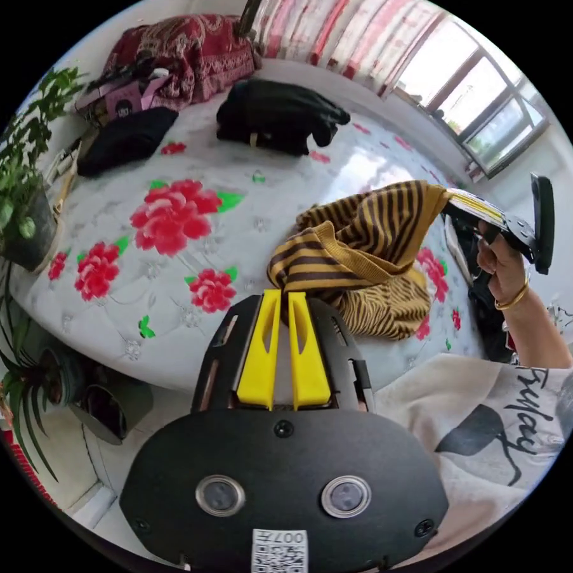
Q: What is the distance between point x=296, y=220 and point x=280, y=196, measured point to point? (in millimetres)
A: approx. 98 millimetres
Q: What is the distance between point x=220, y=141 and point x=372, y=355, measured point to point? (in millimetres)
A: approx. 858 millimetres
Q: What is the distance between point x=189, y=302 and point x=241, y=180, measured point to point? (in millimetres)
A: approx. 379 millimetres
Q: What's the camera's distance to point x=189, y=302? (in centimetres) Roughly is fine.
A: approx. 33 centimetres
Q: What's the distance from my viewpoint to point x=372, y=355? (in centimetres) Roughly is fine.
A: approx. 39 centimetres
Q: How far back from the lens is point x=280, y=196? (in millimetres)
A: approx. 485 millimetres
